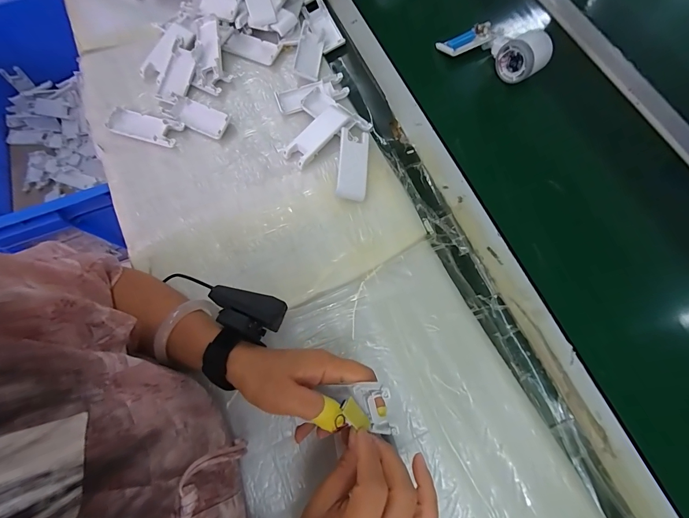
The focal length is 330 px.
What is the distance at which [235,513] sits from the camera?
29.1 centimetres

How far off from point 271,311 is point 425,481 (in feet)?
0.616

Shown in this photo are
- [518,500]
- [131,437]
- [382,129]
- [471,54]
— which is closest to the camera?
[131,437]

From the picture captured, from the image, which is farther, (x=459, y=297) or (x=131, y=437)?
(x=459, y=297)

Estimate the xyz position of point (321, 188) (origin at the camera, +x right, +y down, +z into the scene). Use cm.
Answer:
(-3.1, -9.3, 43.0)

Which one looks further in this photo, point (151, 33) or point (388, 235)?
point (151, 33)

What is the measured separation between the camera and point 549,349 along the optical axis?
386 millimetres

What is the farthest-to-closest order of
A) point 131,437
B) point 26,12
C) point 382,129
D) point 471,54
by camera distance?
1. point 26,12
2. point 471,54
3. point 382,129
4. point 131,437

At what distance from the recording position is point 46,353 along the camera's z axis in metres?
0.197

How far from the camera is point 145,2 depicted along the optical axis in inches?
21.13

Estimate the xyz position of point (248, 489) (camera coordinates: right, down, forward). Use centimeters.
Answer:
(-9.7, 23.2, 33.5)

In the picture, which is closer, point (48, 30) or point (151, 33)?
point (151, 33)

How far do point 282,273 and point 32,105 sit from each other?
0.842 m

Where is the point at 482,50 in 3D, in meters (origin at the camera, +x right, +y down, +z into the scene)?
(0.219, -0.332, 0.520)

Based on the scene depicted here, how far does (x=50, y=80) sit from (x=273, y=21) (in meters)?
0.633

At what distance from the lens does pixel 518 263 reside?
1.373 ft

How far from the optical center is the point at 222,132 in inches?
17.79

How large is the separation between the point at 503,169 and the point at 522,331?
0.732 ft

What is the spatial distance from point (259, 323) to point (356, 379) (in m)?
0.102

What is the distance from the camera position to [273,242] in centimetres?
40.9

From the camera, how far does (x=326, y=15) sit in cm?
52.3

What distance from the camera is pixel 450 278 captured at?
0.408 m

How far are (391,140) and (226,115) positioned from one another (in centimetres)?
23.6
